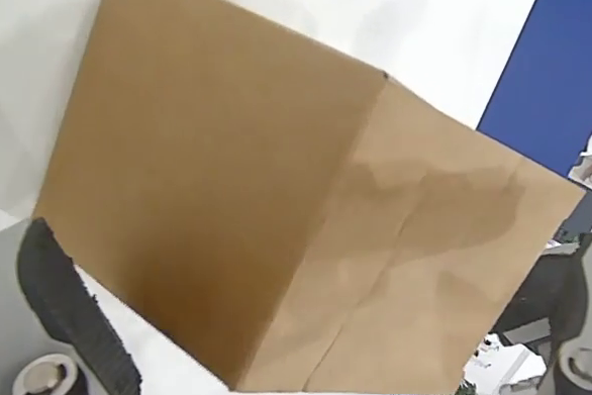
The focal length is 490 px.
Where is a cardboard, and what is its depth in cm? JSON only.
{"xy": [295, 217], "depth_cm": 10.5}
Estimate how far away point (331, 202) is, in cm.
10.3
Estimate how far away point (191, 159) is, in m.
0.114
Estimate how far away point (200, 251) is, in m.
0.115
